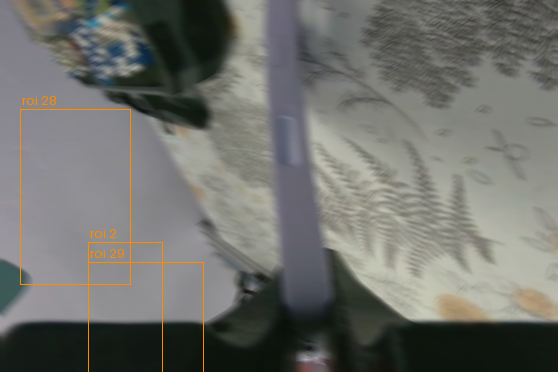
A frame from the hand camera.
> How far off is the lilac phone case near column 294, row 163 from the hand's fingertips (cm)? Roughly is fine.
5
